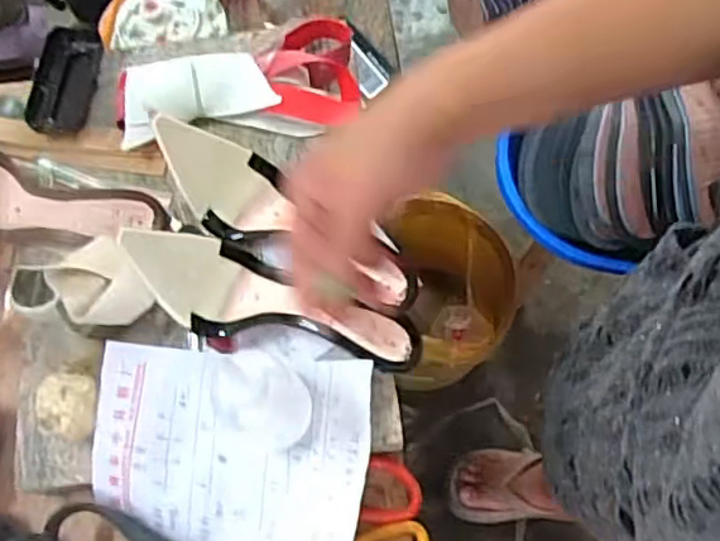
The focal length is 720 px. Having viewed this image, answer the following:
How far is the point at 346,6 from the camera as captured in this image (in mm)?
1055

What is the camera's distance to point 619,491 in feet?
1.379

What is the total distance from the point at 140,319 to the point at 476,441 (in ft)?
2.760

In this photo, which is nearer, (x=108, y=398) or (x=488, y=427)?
(x=108, y=398)

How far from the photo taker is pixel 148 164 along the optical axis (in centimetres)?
63.5

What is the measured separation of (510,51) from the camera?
371mm

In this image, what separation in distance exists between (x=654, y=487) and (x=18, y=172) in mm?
547

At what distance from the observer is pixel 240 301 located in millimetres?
566

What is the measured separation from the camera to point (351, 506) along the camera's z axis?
525mm

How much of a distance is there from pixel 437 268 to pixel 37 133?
81.0 cm

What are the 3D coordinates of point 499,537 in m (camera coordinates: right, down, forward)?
(0.240, 0.459, 1.232)

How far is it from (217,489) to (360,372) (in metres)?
0.139

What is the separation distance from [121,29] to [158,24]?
0.054 metres

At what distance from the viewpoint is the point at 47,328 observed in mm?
585

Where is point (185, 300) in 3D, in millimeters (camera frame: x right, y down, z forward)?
(-130, 22, 533)

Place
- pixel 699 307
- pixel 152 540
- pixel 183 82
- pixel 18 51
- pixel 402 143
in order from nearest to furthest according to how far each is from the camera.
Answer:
pixel 699 307 → pixel 402 143 → pixel 152 540 → pixel 183 82 → pixel 18 51

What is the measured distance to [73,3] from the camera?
92.0 cm

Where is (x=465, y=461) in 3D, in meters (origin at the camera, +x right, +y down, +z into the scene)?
(0.180, 0.326, 1.223)

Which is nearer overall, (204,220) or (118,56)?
(204,220)

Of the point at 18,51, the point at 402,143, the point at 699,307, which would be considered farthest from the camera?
the point at 18,51

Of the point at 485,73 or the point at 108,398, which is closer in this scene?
the point at 485,73

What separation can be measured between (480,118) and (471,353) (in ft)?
2.288

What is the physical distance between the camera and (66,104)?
2.156 feet
